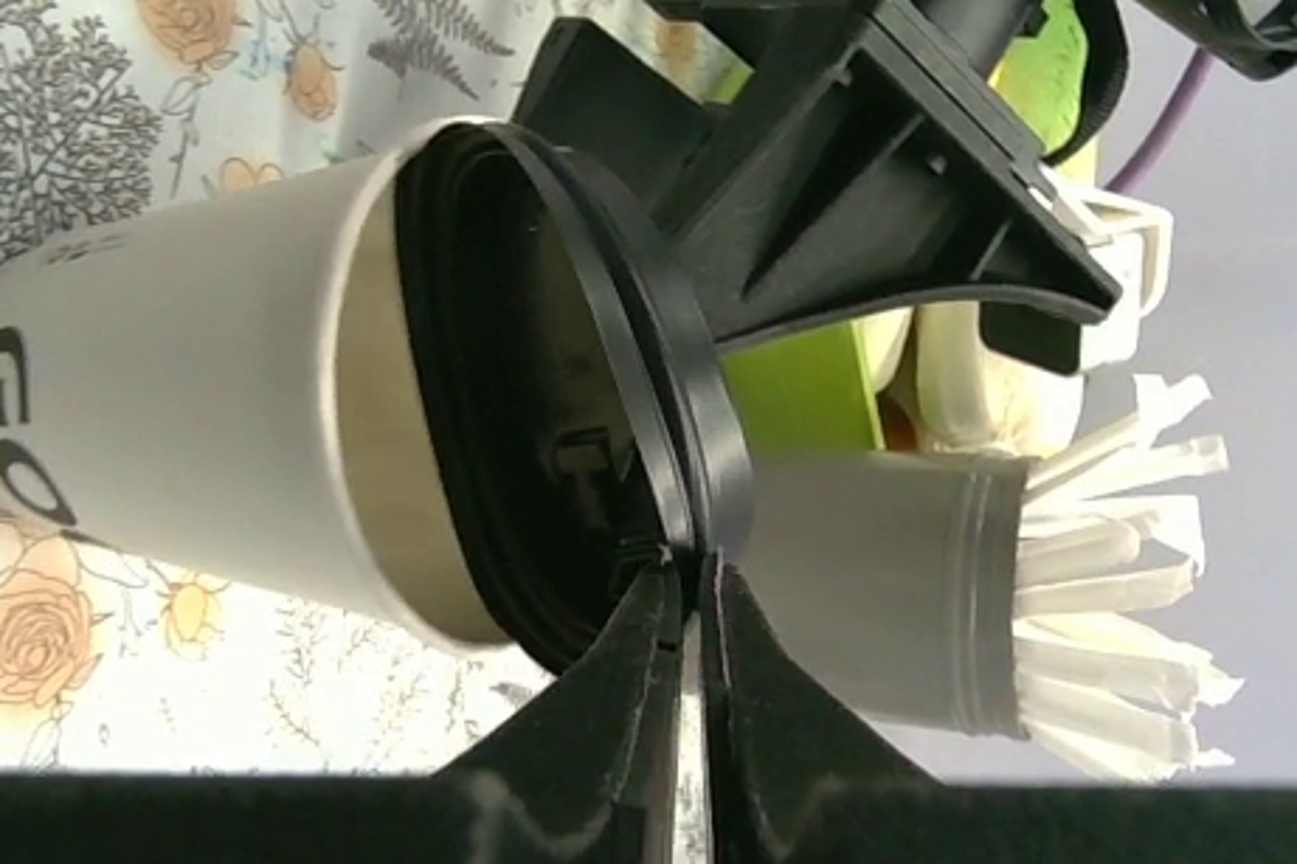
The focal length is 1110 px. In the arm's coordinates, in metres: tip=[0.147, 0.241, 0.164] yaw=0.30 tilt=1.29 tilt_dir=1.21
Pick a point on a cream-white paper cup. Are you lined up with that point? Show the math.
Cream-white paper cup: pixel (181, 384)
Spot straight below the gripper: (540, 572)
Offset right in the picture ≈ -0.023 m
Offset up in the picture ≈ 0.027 m
Picture right, in the arm's axes = (cos(yaw), sin(yaw)) = (cos(0.30), sin(0.30)) = (0.955, 0.296)
Picture up, in the arm's axes = (-sin(yaw), cos(yaw)) = (-0.296, 0.955)
Move = offset right · picture right + offset up · picture up = -0.023 · (0.955, 0.296) + 0.027 · (-0.296, 0.955) = (-0.030, 0.019) m
Goal = tip + move = (0.147, 0.241) + (-0.030, 0.019) = (0.117, 0.260) m
Length of the move = √((-0.030)² + 0.019²) = 0.036 m
Lined up (within 0.02 m)? 0.036 ≥ 0.02, so no
